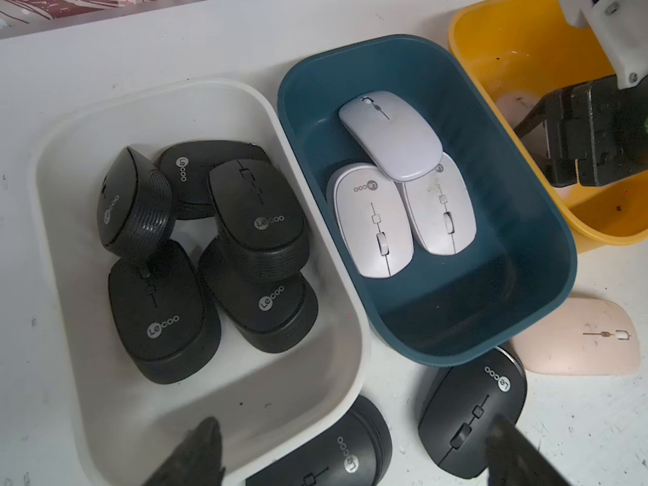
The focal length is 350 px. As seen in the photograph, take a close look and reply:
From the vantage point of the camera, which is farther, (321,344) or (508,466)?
(321,344)

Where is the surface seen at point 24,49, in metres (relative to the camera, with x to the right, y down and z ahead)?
(-0.284, -0.173, 0.352)

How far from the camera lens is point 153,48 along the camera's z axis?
1.188 ft

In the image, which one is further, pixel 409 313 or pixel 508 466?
pixel 409 313

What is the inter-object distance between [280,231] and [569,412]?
0.866 feet

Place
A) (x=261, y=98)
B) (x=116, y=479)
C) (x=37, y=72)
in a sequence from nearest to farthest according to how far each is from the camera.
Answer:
(x=116, y=479), (x=261, y=98), (x=37, y=72)

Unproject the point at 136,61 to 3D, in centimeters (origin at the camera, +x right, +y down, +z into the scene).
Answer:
(-18.3, -16.8, 35.6)

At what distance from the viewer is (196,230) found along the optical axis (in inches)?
11.57

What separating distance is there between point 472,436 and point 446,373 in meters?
0.040

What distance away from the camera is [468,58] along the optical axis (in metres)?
0.366

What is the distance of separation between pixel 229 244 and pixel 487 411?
20.7cm

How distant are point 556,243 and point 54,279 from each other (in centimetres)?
33.2

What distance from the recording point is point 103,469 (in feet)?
0.614

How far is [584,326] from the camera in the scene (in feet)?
0.860

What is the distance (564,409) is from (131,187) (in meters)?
0.357

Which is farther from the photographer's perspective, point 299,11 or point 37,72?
point 299,11

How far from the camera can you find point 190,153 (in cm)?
28.6

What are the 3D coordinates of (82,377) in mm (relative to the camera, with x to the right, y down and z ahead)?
(-131, 69, 203)

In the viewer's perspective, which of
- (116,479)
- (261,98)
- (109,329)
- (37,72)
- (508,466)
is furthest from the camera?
(37,72)

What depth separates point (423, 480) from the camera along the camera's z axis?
24.6 cm

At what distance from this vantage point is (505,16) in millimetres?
341

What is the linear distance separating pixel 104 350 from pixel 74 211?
0.318 feet

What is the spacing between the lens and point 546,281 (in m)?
0.254
